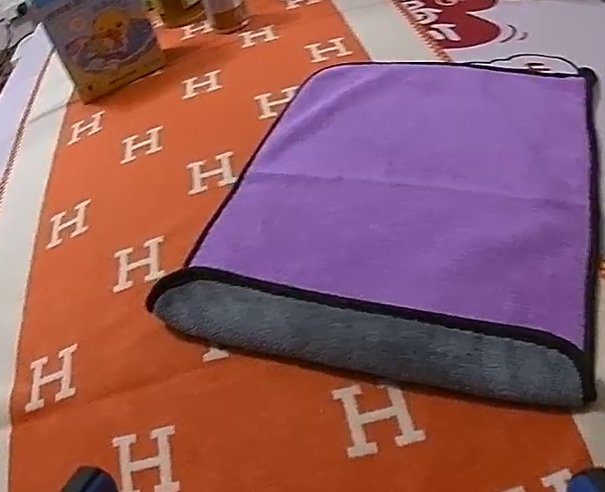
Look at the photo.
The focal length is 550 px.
The surface at (20,210) and the surface at (260,338) are 362 mm apart.
The z-distance from the camera to the surface at (487,153) is 426 mm.
The depth of the surface at (401,400) is 309 mm.
Looking through the camera, the surface at (260,338) is about 344 mm away.
The z-distance from the camera to the surface at (135,203) is 494 mm.
